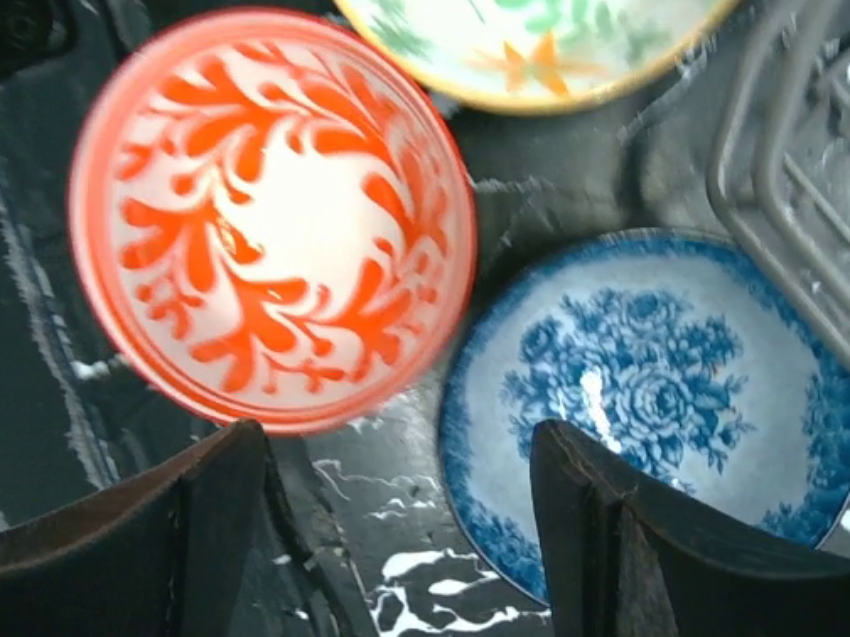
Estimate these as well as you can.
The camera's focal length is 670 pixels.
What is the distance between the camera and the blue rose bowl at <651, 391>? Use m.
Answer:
0.228 metres
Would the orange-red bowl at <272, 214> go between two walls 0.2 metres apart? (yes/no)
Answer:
Yes
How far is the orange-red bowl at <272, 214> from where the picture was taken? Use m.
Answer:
0.225 metres
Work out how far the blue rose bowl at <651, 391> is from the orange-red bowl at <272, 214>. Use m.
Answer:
0.143 metres
